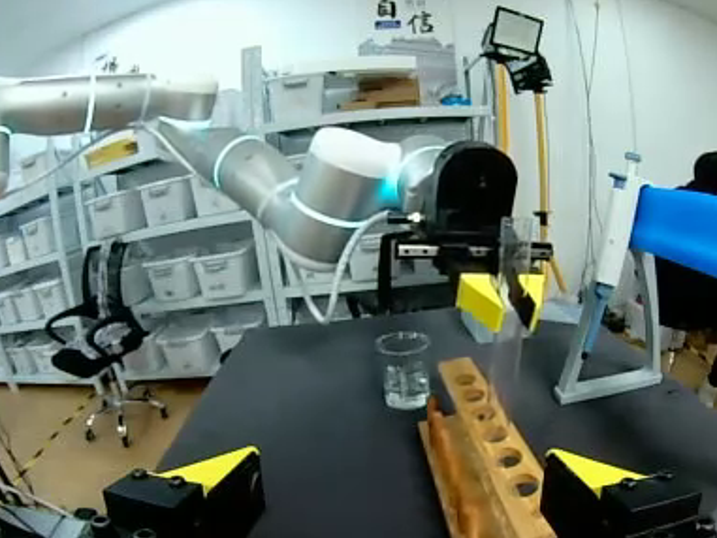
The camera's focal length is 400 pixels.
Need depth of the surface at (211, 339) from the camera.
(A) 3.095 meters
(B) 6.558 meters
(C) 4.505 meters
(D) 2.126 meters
D

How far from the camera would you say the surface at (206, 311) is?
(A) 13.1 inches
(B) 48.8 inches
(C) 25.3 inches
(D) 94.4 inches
D

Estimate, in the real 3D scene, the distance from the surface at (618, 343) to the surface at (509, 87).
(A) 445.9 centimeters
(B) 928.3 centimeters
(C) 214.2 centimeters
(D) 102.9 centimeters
C

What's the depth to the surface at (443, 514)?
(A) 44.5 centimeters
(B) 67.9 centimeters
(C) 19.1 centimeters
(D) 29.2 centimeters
D

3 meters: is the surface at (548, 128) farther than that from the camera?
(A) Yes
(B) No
B

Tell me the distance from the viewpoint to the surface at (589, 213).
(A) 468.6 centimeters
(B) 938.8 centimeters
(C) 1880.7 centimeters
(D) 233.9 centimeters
D

